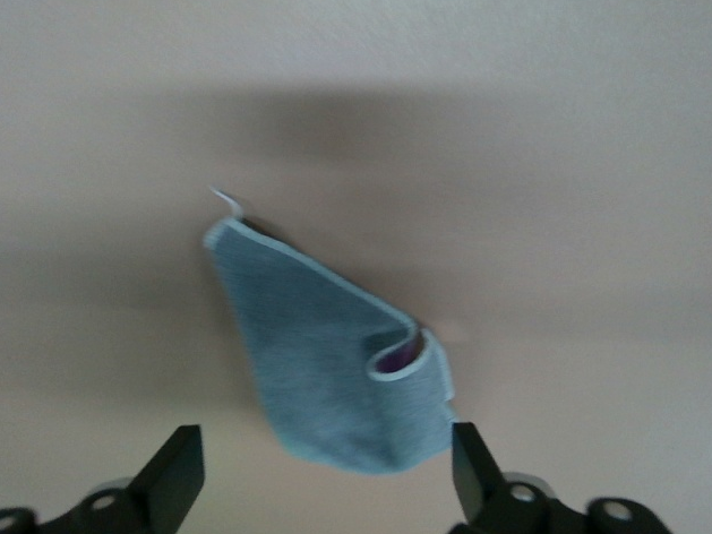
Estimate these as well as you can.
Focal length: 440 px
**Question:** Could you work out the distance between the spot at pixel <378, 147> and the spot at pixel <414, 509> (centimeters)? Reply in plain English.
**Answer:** Straight-line distance, the spot at pixel <378, 147> to the spot at pixel <414, 509>: 30.2 cm.

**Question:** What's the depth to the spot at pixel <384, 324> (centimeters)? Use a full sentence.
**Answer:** In this image, the depth of the spot at pixel <384, 324> is roughly 27.7 cm.

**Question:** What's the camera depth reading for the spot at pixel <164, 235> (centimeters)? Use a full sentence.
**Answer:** The spot at pixel <164, 235> sits 26.3 cm from the camera.

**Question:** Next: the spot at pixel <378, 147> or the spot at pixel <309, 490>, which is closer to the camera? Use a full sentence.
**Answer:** Depth-wise, of the spot at pixel <378, 147> and the spot at pixel <309, 490>, the nearer is the spot at pixel <378, 147>.

